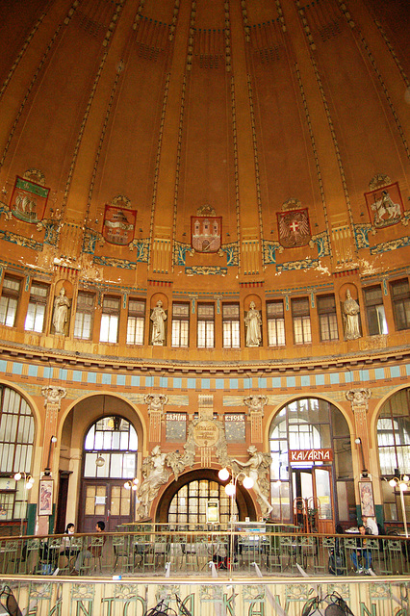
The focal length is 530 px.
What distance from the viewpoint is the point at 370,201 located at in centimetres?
2284

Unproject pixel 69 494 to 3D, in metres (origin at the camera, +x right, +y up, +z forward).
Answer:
(-5.71, -7.86, 22.17)

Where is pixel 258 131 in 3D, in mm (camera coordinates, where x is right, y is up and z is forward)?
(2443, 8076, 24031)

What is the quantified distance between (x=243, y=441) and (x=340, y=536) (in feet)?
29.1

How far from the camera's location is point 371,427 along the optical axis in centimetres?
2048

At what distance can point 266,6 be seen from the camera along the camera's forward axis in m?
22.2

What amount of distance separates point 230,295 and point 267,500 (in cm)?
889

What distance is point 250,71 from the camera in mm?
23438

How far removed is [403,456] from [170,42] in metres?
19.6

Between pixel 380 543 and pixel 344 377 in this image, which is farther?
pixel 344 377

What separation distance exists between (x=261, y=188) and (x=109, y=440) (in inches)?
527

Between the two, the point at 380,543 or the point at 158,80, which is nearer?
the point at 380,543

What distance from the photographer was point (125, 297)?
23531 mm

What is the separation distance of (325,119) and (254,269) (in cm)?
724

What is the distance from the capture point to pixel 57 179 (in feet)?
75.5

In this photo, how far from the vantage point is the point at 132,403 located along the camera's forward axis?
2211 centimetres

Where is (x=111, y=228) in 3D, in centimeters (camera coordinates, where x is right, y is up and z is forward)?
(-430, 364, 2406)

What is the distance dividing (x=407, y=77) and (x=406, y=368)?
1164 centimetres

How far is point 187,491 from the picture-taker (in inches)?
867

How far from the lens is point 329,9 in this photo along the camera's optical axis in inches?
846
